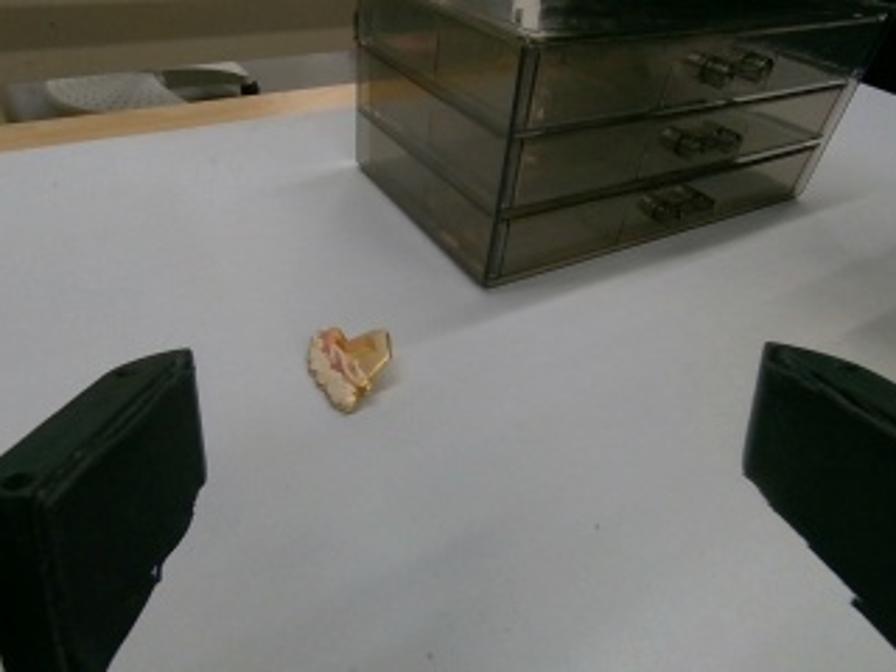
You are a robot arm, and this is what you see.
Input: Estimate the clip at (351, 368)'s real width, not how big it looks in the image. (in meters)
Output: 0.027 m
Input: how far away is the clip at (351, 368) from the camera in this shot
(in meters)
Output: 0.222 m
